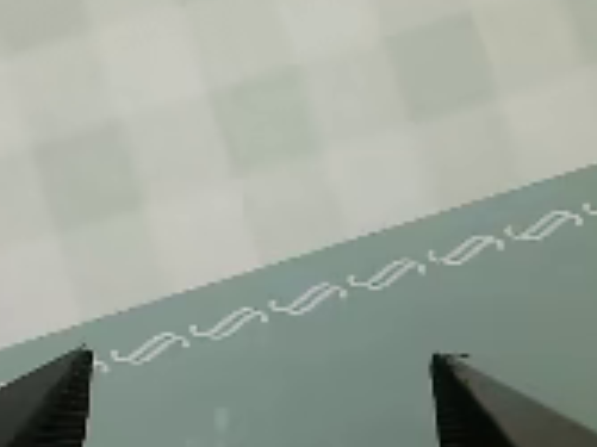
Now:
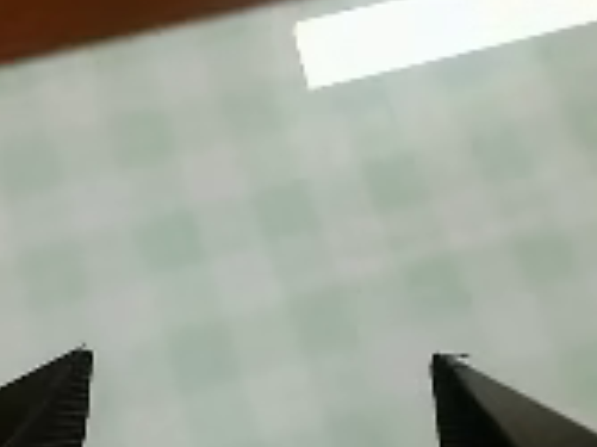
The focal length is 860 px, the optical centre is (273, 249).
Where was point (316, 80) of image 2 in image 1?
out of view
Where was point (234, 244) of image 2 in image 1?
out of view
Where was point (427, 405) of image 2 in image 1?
[515, 29]
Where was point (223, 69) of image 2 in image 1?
out of view
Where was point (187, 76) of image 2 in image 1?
out of view
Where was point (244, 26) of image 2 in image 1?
out of view
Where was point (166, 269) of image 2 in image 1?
out of view
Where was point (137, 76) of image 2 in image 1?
out of view
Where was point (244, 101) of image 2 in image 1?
out of view
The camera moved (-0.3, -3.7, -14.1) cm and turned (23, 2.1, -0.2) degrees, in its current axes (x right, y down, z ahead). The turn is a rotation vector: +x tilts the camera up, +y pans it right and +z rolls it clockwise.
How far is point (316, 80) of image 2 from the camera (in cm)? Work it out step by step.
Match in image 1: out of view, so can't triangulate
Estimated depth ≈ 59.9 cm
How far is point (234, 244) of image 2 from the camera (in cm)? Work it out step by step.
Match in image 1: out of view, so can't triangulate
Estimated depth ≈ 55.7 cm
